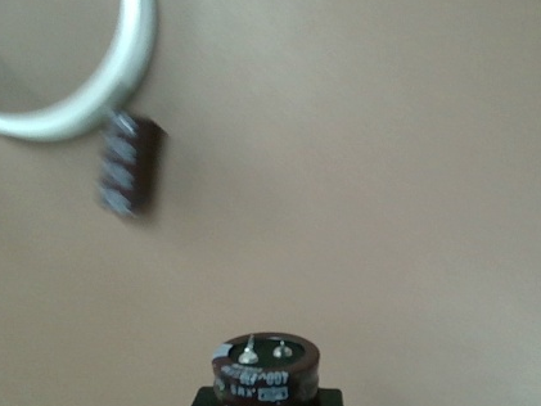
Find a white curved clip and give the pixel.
88,103
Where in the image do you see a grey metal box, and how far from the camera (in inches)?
This image doesn't seem to have a grey metal box in it.
